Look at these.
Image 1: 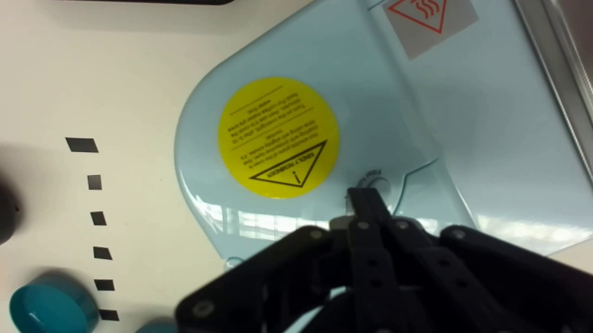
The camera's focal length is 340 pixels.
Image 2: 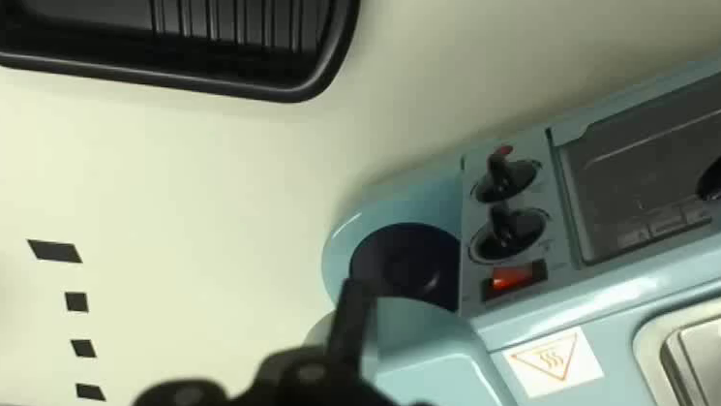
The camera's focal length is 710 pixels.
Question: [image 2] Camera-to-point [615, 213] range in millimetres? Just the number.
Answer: 312

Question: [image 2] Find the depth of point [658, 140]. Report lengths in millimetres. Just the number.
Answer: 348

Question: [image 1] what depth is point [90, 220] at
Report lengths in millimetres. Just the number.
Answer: 444

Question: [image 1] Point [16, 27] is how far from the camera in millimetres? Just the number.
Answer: 382

